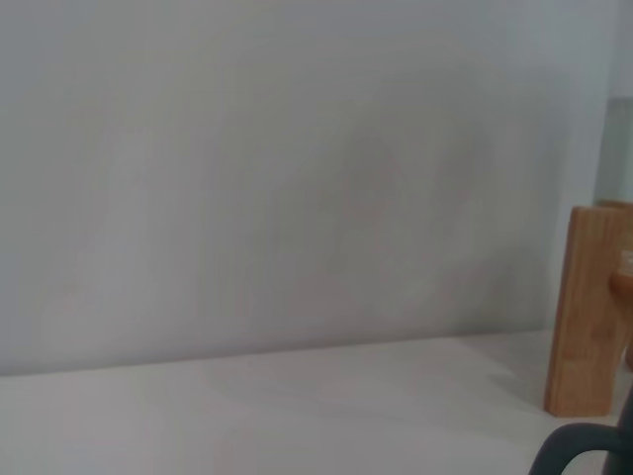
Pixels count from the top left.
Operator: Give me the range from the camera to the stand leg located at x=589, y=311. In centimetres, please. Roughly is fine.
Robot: It's 40 centimetres away.
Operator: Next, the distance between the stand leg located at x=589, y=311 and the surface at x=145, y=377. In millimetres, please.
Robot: It comes to 302 millimetres.
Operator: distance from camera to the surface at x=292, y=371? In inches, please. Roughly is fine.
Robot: It's 18 inches away.
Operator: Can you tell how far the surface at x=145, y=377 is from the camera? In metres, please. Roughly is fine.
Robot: It's 0.42 metres away.
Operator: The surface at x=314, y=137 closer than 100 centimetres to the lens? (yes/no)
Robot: Yes
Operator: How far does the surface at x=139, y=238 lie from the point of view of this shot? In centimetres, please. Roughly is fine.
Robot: Somewhere near 44 centimetres.
